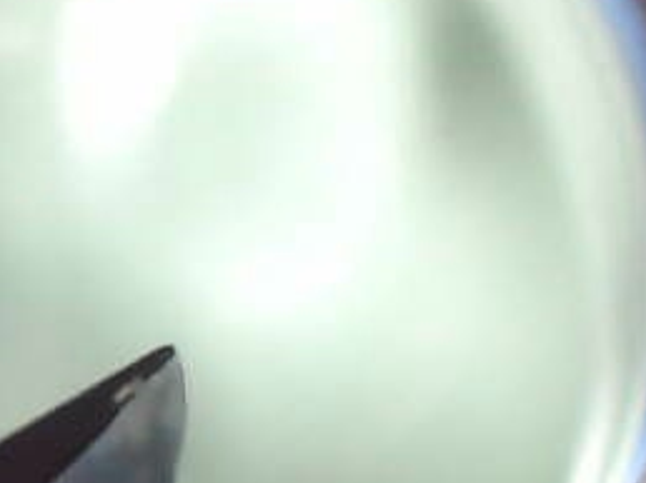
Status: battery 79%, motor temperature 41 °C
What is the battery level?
79%

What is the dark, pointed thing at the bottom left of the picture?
It looks like the tip of one of the gripper's fingers.

What is the distance between the point near (158, 191) and point (206, 196), measured point to point?
0.009 meters

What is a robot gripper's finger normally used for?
Gripping and holding objects

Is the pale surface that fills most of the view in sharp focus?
No, it's blurry

Which object has the greater depth, the point near (158, 191) or point (642, 103)?
The point near (158, 191)

does the camera sit more than 0.1 meters from point (6, 36)
True or false?
True

